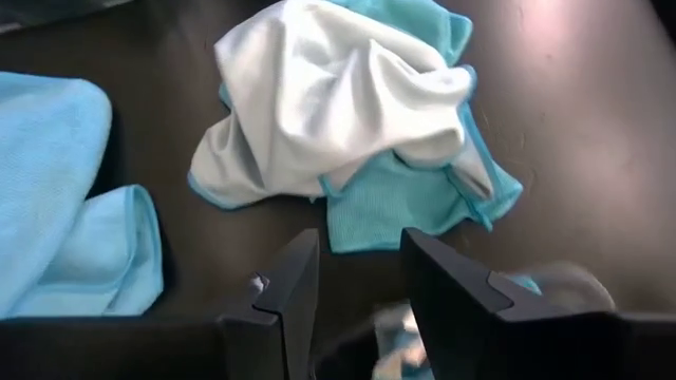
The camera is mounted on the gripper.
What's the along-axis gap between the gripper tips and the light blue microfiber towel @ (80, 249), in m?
The light blue microfiber towel @ (80, 249): 0.088 meters.

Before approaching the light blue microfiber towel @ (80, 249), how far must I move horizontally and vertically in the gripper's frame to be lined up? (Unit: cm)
Move the gripper 16.9 centimeters left and 5.5 centimeters down.

